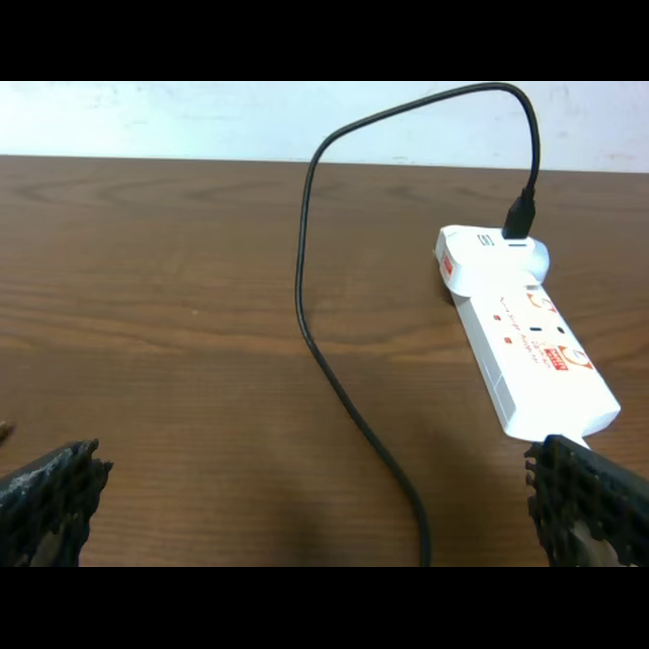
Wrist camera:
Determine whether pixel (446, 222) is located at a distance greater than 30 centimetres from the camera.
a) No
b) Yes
b

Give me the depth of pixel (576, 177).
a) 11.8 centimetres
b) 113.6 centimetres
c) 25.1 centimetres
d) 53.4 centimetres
d

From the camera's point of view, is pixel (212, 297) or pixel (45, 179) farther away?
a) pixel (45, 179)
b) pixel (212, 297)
a

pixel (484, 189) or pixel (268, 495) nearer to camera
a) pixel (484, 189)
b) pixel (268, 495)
b

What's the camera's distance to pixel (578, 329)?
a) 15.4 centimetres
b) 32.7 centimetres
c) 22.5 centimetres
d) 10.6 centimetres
b

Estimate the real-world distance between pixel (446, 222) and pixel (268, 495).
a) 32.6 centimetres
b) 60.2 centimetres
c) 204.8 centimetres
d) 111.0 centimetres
a

